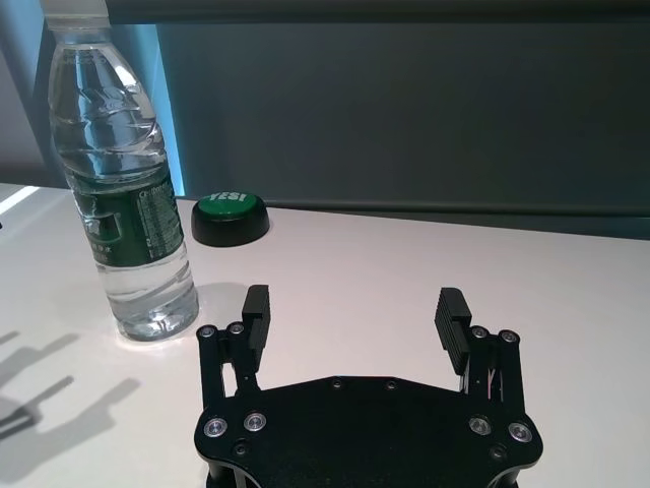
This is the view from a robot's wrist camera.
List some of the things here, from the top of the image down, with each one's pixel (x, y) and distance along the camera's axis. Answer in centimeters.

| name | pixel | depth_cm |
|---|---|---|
| clear plastic water bottle | [108, 138] | 23.1 |
| green and black button | [229, 219] | 41.0 |

